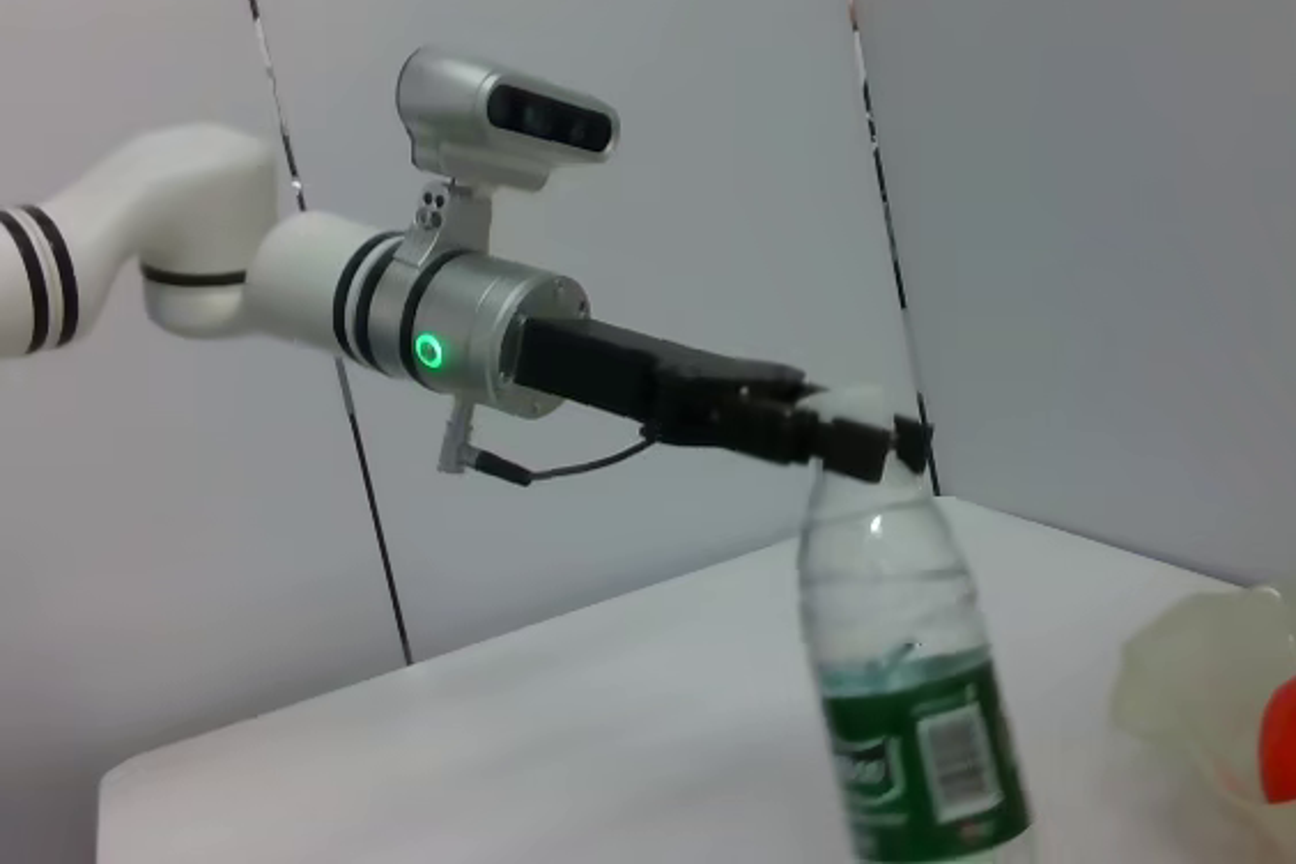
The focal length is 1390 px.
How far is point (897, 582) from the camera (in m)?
0.462
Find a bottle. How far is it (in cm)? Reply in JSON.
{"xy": [931, 789], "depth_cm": 45.1}
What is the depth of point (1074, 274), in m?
0.847
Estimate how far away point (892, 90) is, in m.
0.982
